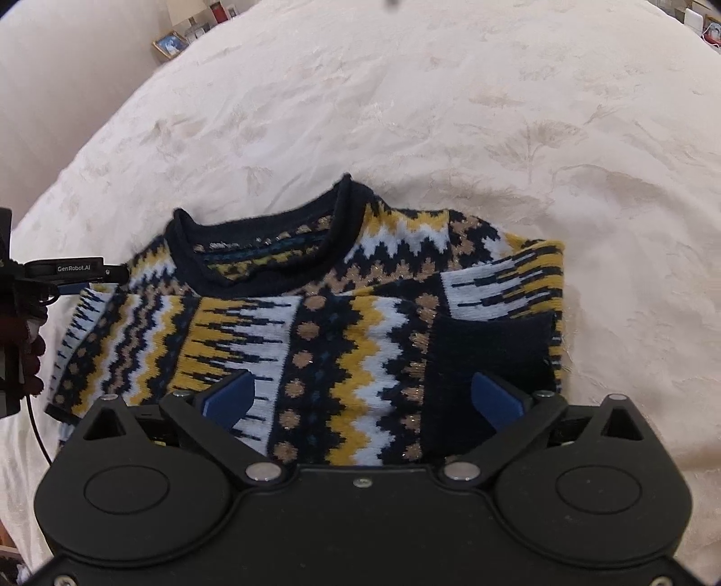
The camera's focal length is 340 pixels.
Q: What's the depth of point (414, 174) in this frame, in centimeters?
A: Its depth is about 23.8 centimeters.
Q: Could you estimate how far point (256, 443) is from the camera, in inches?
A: About 6.5 inches.
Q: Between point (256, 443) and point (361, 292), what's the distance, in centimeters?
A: It's about 10.6 centimeters.
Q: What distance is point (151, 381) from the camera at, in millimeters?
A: Roughly 204 millimeters from the viewpoint.
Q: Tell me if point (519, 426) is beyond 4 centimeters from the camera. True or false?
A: True
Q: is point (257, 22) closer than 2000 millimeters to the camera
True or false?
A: True
